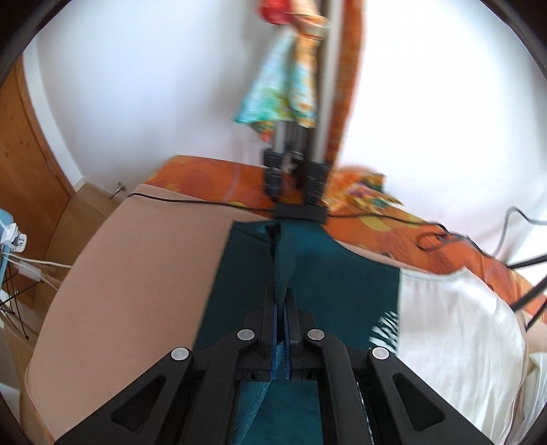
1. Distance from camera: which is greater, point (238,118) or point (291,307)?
point (238,118)
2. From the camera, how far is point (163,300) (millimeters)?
184
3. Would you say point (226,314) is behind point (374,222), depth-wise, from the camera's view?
No
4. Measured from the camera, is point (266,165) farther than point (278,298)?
Yes
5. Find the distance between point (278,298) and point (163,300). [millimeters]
147
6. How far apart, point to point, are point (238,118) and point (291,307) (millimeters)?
156
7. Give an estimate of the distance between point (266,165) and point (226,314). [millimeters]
155
